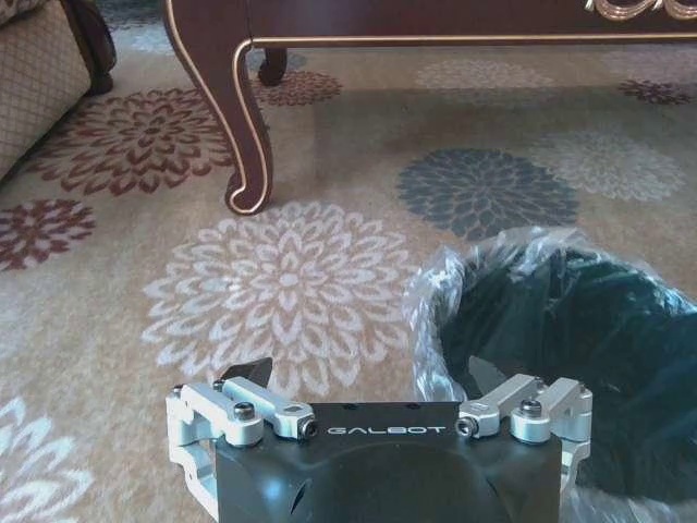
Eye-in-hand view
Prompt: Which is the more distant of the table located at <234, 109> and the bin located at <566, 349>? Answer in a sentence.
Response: Of the two, the table located at <234, 109> and the bin located at <566, 349>, the farther is the table.

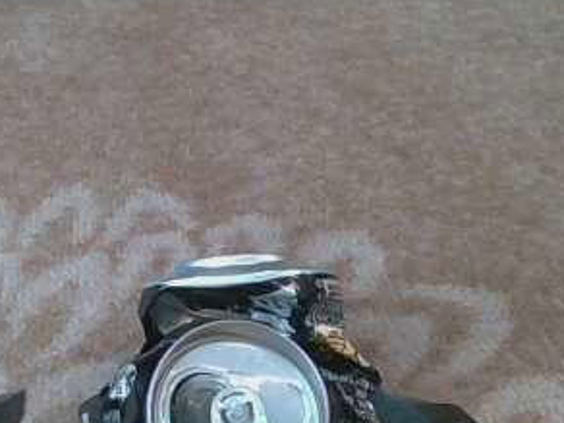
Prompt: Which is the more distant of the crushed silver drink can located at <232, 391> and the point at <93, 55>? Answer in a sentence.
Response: Of the two, the crushed silver drink can located at <232, 391> and the point at <93, 55>, the farther is the point at <93, 55>.

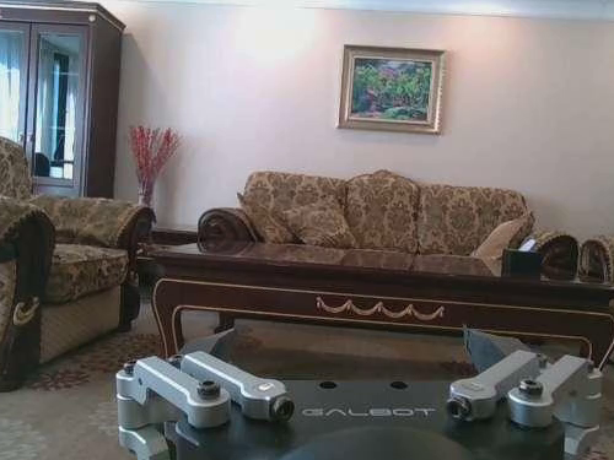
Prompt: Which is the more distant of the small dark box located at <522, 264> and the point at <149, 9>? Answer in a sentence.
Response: Of the two, the small dark box located at <522, 264> and the point at <149, 9>, the farther is the point at <149, 9>.

